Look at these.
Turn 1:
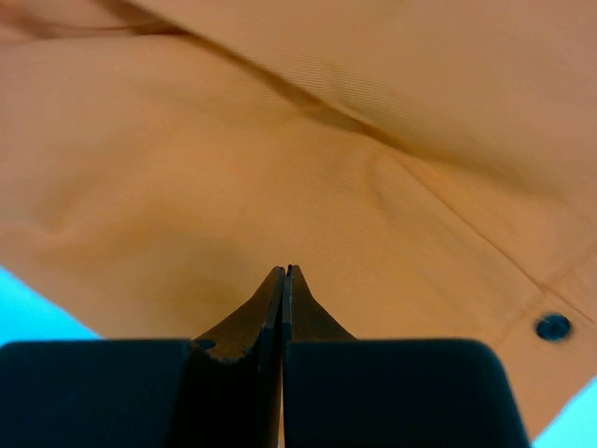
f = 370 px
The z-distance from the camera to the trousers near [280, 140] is 0.240 m.
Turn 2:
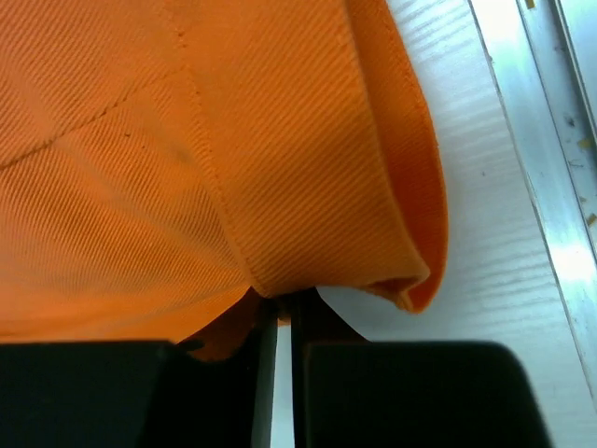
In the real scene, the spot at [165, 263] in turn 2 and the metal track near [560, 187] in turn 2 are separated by 0.144 m, point to point.
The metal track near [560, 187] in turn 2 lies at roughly 0.117 m from the camera.
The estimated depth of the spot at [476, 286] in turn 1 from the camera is 0.239 m.
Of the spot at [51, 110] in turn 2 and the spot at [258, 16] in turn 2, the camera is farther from the spot at [51, 110] in turn 2.
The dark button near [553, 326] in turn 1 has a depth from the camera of 0.239 m.
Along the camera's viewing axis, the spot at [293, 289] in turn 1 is 0.114 m out.
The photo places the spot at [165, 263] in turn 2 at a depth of 0.148 m.
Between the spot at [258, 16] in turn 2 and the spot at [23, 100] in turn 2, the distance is 0.091 m.
